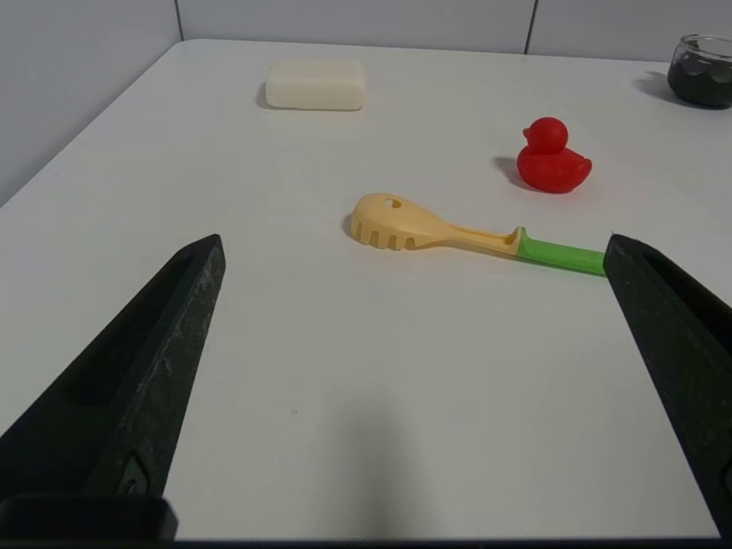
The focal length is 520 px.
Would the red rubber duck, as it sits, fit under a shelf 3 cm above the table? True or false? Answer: false
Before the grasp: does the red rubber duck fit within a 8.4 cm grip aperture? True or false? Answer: true
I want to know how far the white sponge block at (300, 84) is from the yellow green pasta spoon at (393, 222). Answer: 21.2 cm
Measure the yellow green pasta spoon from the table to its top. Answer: 2.2 cm
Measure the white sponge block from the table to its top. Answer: 2.5 cm
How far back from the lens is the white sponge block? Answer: 45.8 cm
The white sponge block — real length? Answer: 8.8 cm
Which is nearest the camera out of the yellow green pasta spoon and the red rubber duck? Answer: the yellow green pasta spoon
